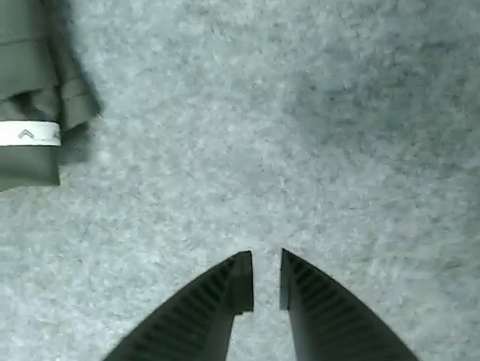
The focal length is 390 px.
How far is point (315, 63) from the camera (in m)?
0.17
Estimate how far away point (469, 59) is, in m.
0.17
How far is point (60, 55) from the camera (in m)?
0.17
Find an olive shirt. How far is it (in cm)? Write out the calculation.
Pixel: (43, 85)
Opposite edges: (49, 14), (49, 184)
Apparent size = 184 − 14 = 170 px
Real size ≈ 7.4 cm
Depth = focal length × real size / apparent size = 390 × 7.4 / 170 = 17.0 cm
